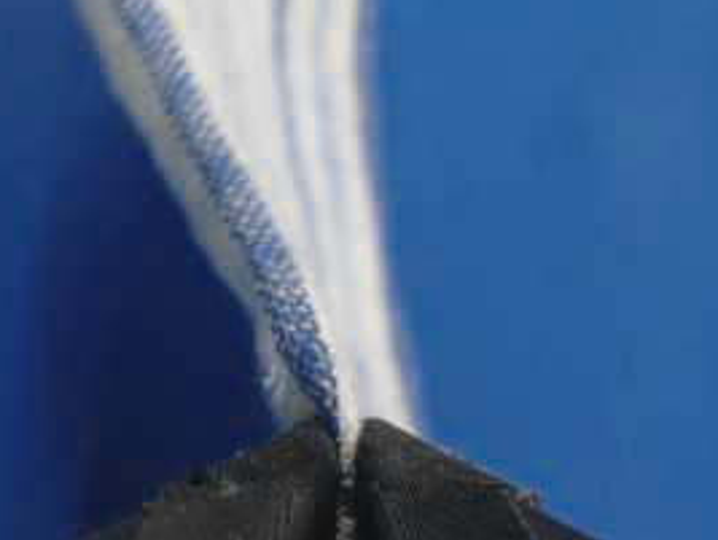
Q: Estimate how far from the lens the spot at [264, 498] is. (in inches) A rough figure will do. Just the number.
A: 5
Q: Tell me how far into the scene the spot at [641, 20] sits, measured from the camera. (in inches) A rough figure will do. Just the number.
A: 15
Q: Checking: how far is the spot at [434, 79] from my camera right now, in inches? A rough figure will do. Just the number.
A: 14
Q: For this image, determine the depth of the spot at [695, 415]. (in inches) A rough figure will do. Just the number.
A: 14
Q: Distance of the spot at [641, 20] relative to the spot at [264, 498], in inches? A rough figure will do. Just the number.
A: 11
Q: Camera distance of the spot at [609, 173], in inches? A rough figure will do. Just the number.
A: 14
